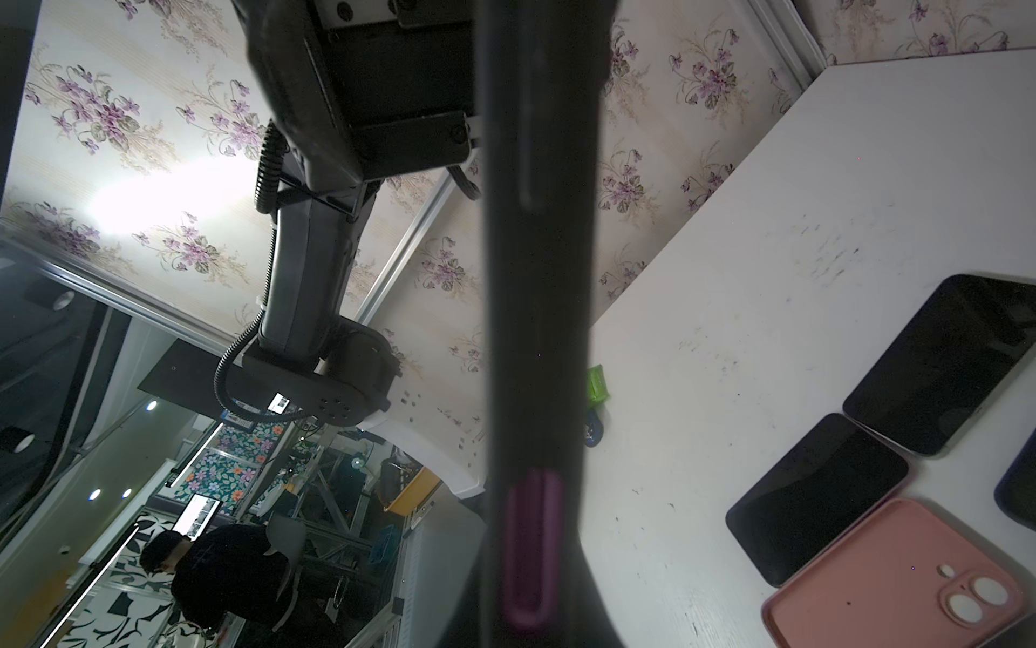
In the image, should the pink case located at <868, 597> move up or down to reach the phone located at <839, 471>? up
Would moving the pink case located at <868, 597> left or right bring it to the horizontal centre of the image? left
